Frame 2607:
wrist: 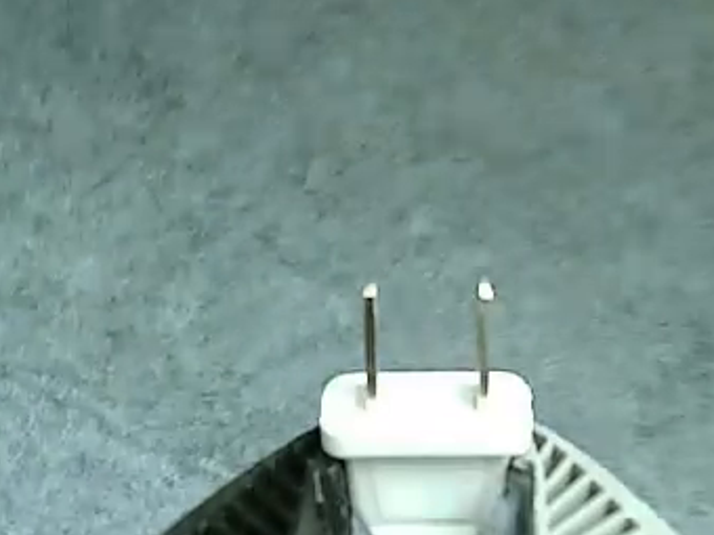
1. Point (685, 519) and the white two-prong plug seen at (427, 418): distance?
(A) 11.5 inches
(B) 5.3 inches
B
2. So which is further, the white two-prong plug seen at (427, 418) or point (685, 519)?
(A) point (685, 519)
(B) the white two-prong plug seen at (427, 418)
A
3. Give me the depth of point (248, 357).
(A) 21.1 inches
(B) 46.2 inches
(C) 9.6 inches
C
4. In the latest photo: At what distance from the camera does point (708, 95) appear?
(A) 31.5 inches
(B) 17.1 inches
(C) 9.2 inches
C
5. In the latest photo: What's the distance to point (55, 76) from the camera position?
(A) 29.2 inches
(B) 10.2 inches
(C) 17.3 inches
B
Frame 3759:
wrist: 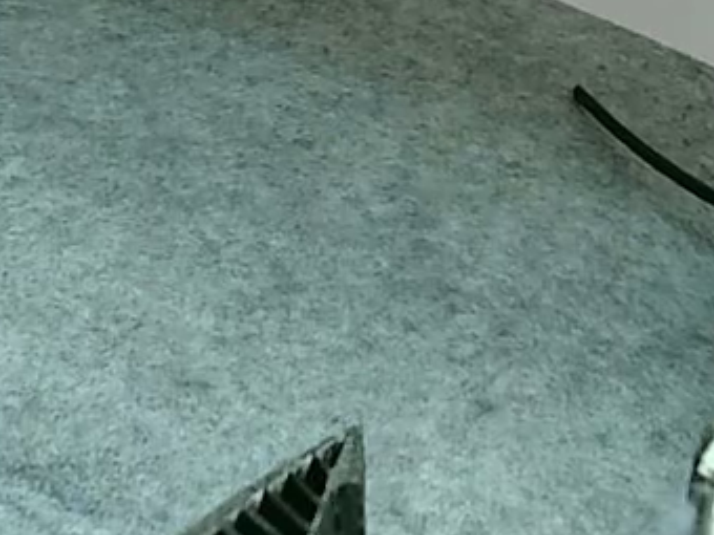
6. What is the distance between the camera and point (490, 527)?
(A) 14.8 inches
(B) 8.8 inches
B
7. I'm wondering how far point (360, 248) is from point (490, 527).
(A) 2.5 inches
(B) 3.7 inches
B
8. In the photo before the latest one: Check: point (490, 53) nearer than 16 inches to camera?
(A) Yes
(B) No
A
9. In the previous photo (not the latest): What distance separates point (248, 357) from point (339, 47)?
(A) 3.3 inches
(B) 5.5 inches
A
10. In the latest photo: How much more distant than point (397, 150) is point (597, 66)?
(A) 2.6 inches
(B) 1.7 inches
A
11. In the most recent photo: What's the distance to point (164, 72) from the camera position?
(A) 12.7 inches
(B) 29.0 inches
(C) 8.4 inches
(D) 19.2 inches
A
